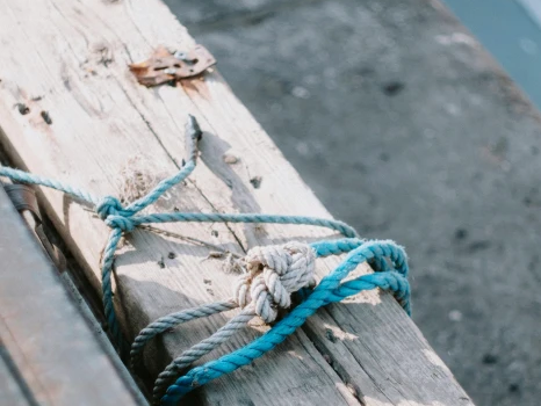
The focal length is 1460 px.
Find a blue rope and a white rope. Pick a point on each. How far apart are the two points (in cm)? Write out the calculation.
Blue rope: at (307, 310), depth ≈ 110.0 cm
White rope: at (252, 299), depth ≈ 108.2 cm
Gap across the image ≈ 4.1 cm
Depth gap = 110.0 − 108.2 = 1.8 cm
Total distance = √(gap across the image² + depth gap²) = √(4.1² + 1.8²) = 4.5 cm
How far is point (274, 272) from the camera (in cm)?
108.2
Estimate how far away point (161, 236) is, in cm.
116.6
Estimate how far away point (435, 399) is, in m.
1.072
